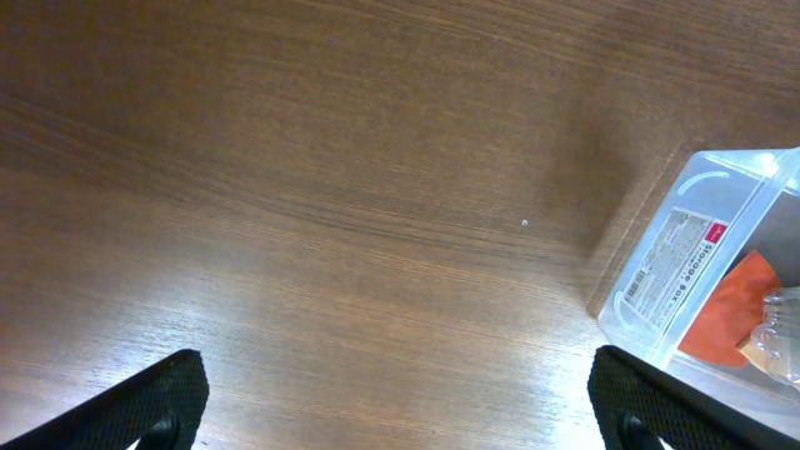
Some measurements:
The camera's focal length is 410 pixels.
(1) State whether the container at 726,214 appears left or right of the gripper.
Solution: Right
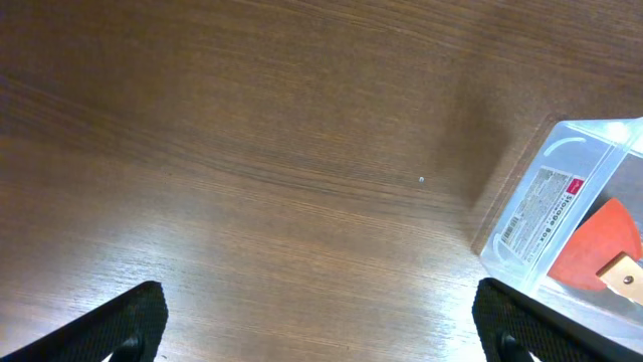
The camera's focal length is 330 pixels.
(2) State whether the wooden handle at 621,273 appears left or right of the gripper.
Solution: Right
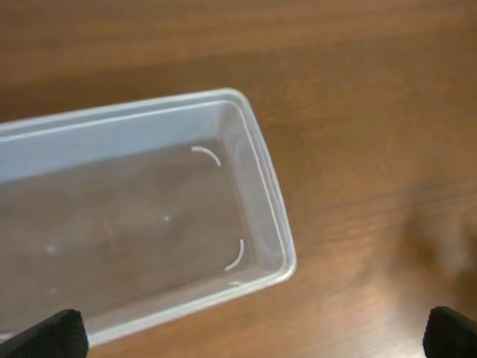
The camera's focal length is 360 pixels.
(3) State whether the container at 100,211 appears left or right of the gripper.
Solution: Left
